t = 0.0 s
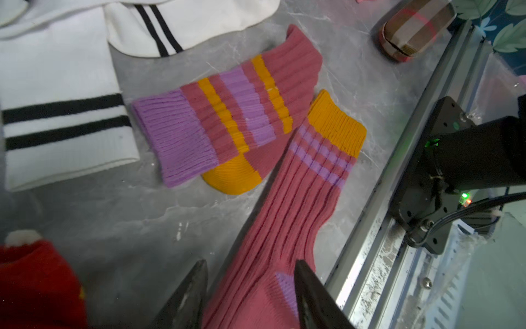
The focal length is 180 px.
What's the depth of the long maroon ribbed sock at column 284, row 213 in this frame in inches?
6.5
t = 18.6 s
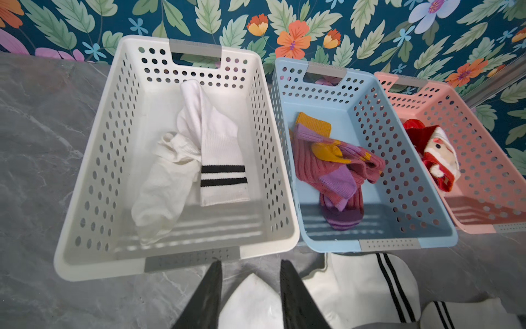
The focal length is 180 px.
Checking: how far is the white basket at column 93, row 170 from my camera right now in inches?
7.3
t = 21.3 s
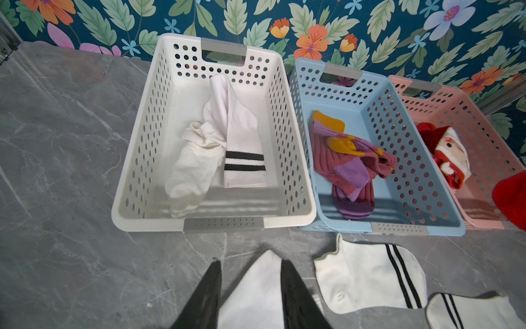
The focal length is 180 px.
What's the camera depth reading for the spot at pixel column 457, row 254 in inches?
12.7
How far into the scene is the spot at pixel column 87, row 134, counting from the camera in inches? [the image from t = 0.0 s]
5.2
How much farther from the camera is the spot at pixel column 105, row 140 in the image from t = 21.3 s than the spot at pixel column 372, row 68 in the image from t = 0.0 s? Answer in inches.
1.6
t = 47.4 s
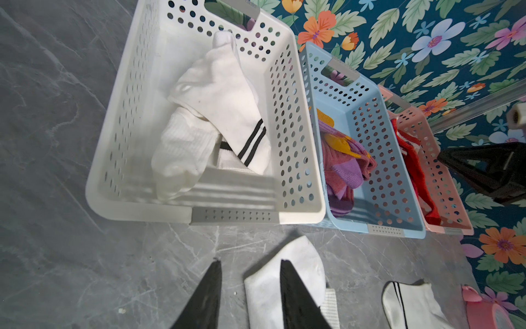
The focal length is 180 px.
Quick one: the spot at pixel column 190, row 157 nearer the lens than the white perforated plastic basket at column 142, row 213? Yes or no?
no
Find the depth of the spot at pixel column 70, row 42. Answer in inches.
8.6
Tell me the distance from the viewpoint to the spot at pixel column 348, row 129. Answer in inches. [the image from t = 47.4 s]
17.2
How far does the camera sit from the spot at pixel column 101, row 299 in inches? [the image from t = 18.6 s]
7.8
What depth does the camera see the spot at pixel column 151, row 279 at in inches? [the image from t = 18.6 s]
8.5
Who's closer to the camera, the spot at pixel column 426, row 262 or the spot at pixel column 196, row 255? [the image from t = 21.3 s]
spot at pixel column 196, row 255
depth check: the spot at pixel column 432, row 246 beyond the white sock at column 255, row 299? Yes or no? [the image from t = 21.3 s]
yes
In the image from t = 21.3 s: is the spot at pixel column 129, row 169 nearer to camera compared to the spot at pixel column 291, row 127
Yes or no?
yes
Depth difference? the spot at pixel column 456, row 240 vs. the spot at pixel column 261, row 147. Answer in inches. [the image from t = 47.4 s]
10.8
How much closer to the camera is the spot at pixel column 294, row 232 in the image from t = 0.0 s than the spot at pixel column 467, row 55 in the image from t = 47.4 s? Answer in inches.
10.9
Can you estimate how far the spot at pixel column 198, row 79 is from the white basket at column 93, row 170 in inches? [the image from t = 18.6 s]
8.6
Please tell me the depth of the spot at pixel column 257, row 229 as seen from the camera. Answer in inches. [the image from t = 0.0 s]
6.0
